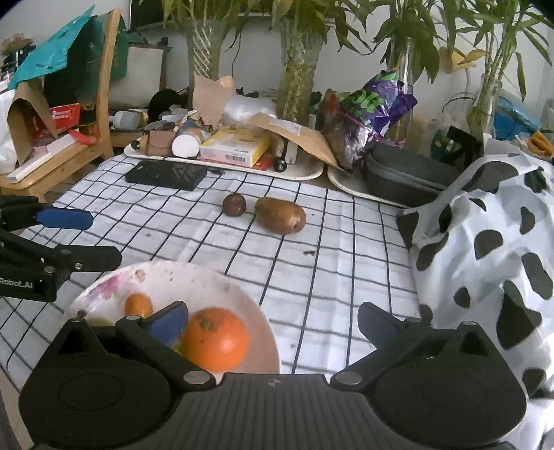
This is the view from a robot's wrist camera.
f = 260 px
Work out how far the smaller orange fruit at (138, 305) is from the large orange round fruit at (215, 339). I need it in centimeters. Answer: It's about 8.8 centimetres.
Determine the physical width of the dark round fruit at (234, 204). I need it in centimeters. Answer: Approximately 3.3 centimetres.
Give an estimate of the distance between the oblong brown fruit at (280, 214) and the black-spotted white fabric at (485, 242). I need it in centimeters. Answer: Looks like 26.9 centimetres.
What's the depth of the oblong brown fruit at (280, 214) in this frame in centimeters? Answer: Looks like 31.6 centimetres.
